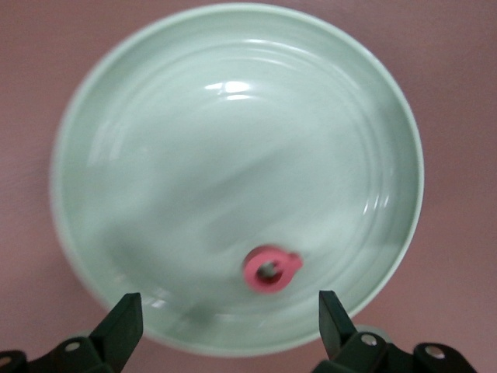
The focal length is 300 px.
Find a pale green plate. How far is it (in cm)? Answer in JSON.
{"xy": [232, 155], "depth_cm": 17.5}
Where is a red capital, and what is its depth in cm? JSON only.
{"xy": [270, 269], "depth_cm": 19.5}
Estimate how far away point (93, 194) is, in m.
0.170
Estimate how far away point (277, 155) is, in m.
0.176
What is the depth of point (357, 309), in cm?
18.6
